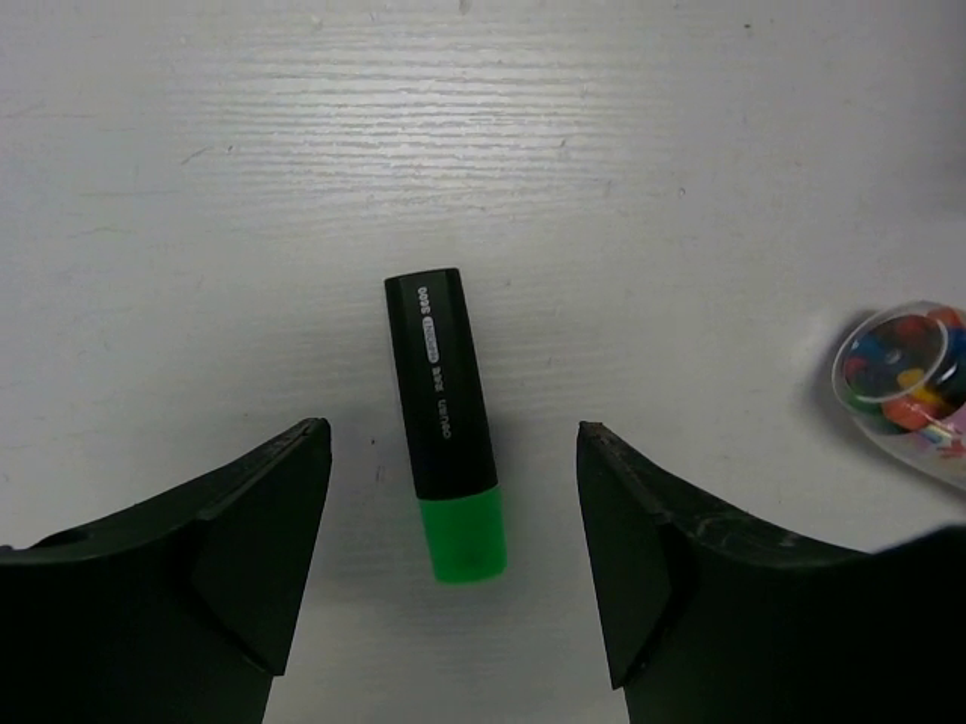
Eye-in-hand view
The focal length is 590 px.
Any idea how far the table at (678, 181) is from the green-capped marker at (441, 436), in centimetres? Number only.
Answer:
11.4
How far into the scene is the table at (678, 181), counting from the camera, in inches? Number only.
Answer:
7.6
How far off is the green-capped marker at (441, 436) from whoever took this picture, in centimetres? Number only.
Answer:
18.9
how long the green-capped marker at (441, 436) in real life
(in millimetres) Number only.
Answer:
104
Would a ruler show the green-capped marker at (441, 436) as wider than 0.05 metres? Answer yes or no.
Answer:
no
